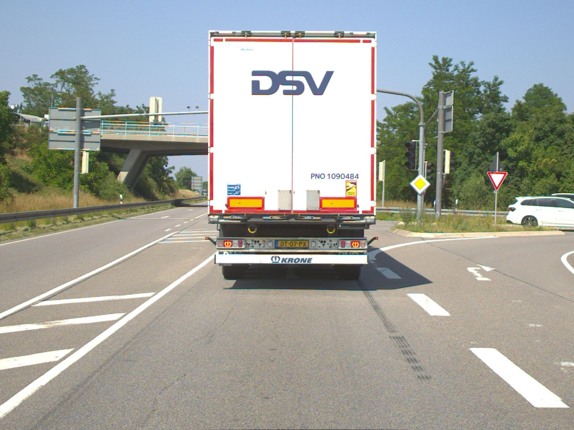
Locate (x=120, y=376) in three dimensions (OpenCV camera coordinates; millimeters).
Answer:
(-1356, 1301, 9998)

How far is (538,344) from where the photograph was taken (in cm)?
1256

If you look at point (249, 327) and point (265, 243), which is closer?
point (249, 327)

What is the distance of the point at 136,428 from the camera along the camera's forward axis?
811cm

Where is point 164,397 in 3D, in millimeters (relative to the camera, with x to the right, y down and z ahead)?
(-907, 1346, 9112)

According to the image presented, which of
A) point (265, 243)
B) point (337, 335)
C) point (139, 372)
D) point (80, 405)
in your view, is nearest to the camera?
point (80, 405)

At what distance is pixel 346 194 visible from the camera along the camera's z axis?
18886 mm

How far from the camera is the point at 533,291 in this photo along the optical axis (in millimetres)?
19332

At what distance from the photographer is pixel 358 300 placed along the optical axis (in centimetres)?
1802

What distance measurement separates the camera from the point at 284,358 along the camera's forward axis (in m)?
11.2

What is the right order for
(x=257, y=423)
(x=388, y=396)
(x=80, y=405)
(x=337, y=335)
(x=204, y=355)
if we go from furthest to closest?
(x=337, y=335)
(x=204, y=355)
(x=388, y=396)
(x=80, y=405)
(x=257, y=423)

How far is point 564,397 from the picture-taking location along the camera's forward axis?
945cm

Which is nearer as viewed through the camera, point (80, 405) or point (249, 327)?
point (80, 405)

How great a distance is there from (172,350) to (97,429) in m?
3.82

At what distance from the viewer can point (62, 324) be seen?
45.3 ft

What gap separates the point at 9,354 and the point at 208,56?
8246 mm

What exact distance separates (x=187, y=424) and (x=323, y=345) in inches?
166

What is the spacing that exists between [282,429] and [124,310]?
7847 millimetres

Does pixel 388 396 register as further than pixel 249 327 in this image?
No

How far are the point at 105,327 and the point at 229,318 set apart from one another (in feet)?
5.98

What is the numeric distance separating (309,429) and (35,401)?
6.96 ft

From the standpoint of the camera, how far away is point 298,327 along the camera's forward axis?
13756 mm

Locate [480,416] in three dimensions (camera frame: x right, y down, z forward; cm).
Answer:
(133, 138, 844)
